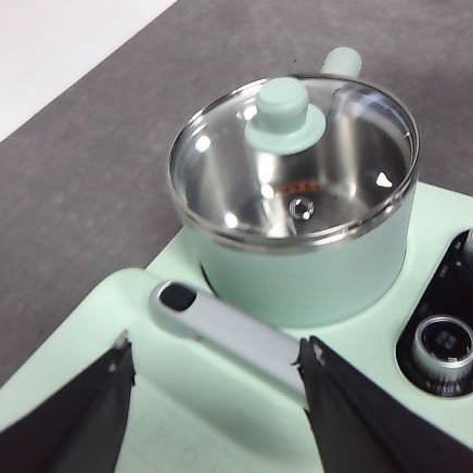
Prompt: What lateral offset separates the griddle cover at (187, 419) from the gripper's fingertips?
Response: Approximately 1.8 centimetres left.

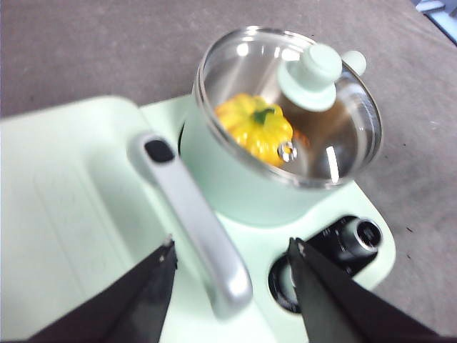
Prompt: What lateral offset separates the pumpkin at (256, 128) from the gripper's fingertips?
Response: Approximately 1.9 centimetres right.

